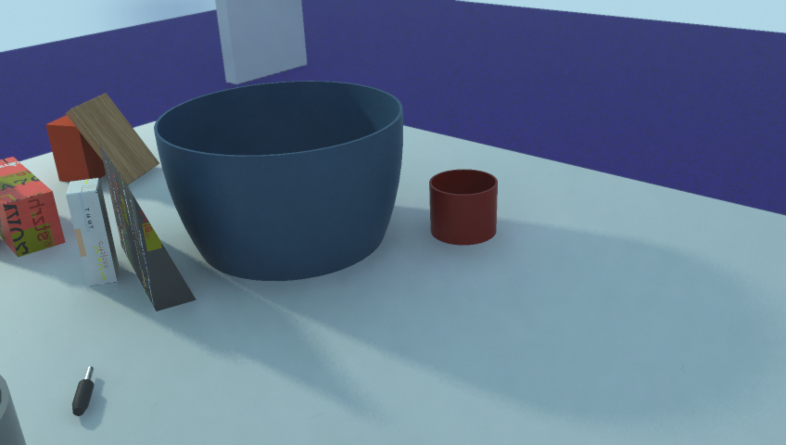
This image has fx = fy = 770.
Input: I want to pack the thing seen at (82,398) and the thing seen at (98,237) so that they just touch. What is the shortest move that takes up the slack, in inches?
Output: 5 inches
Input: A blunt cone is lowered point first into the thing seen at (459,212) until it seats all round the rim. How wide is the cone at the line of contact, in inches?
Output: 2 inches
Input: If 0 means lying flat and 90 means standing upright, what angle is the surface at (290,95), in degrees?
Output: 89 deg
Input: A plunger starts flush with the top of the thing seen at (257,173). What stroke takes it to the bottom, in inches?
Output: 4 inches
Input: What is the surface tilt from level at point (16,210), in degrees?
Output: 90 deg
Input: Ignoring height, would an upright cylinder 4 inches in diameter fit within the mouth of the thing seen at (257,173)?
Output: Yes
